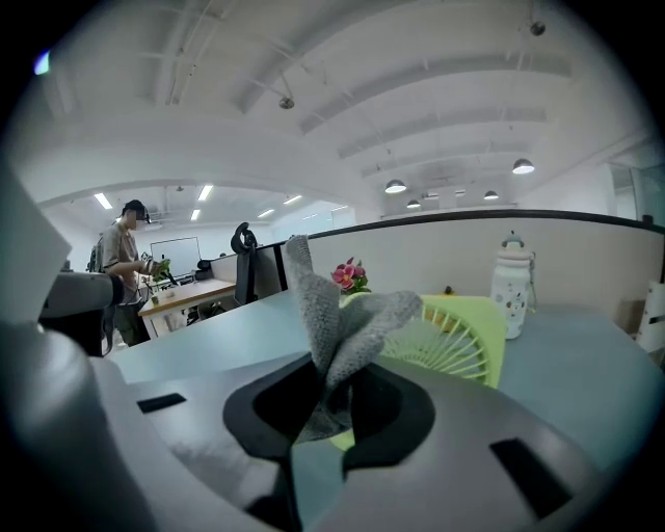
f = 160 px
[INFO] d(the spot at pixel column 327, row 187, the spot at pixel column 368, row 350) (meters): 4.05
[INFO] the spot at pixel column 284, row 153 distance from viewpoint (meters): 2.53
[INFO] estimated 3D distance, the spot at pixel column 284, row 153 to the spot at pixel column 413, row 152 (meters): 3.47
